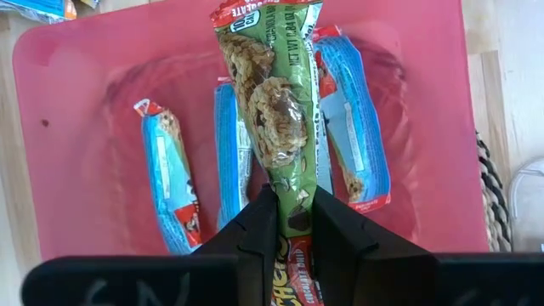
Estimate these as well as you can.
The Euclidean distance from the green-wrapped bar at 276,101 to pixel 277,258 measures 5.1 centimetres.
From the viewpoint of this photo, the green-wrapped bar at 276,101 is 8.6 centimetres away.
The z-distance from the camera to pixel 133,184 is 23.2 centimetres.
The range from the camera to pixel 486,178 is 19.8 centimetres.
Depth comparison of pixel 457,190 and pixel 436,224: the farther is pixel 436,224.
